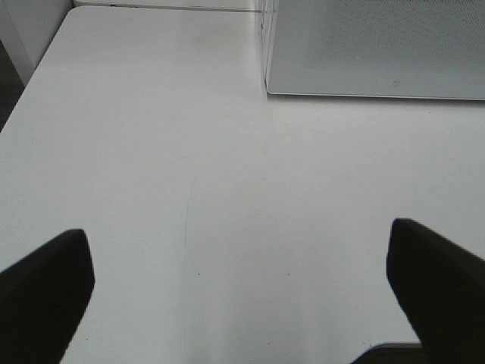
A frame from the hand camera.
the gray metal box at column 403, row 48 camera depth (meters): 0.475
